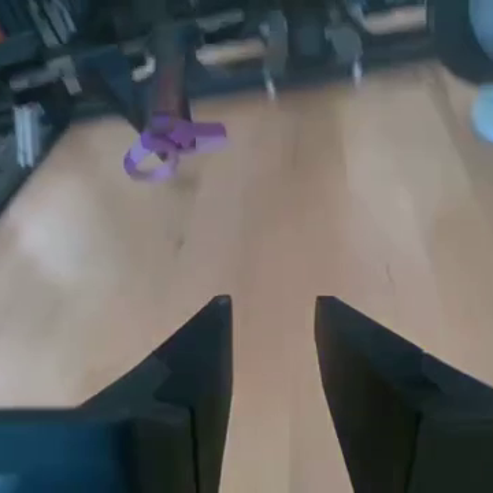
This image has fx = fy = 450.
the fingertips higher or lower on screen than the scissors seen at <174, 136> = lower
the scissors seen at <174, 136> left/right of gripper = left
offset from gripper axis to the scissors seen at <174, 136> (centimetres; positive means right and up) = [-5, 2]
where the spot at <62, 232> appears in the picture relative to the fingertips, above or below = above
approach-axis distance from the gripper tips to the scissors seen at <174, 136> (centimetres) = 20
